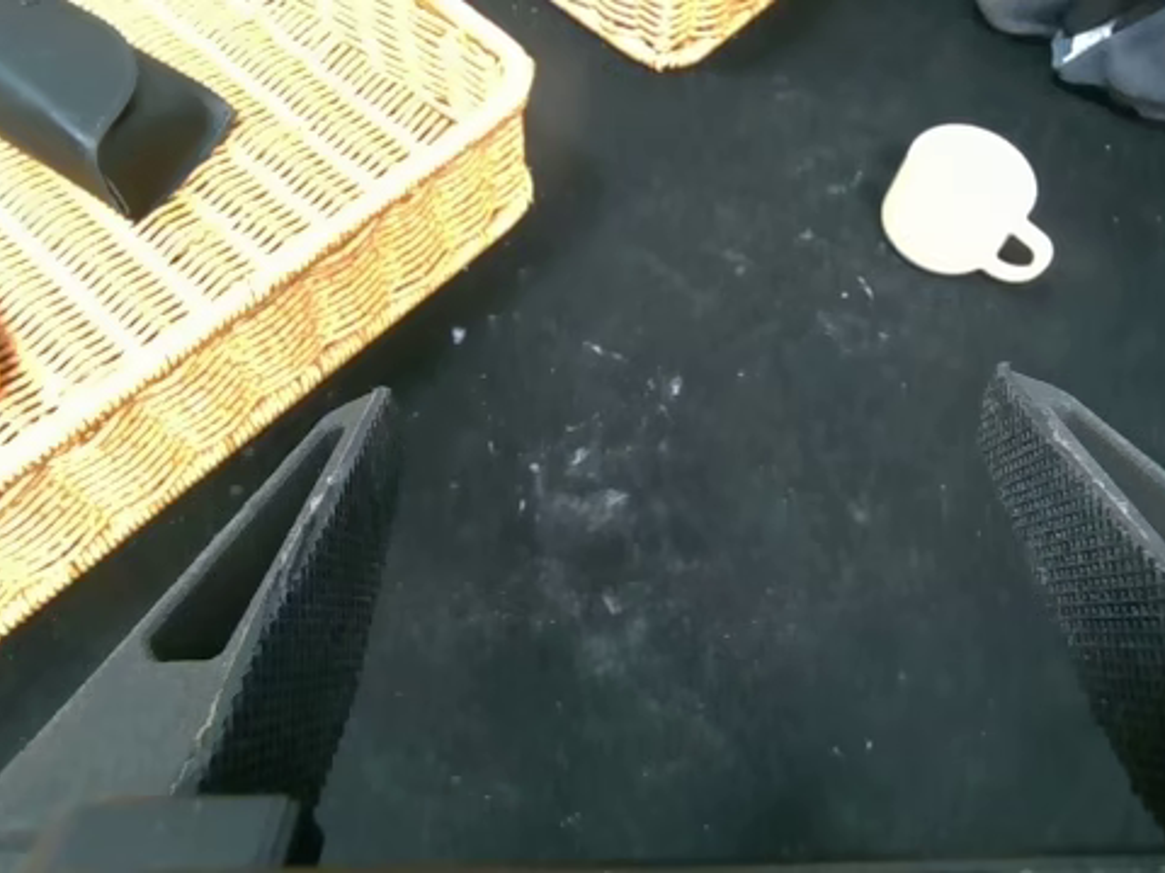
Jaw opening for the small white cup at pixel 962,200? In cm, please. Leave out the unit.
6.2
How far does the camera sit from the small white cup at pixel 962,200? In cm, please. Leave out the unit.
32.8
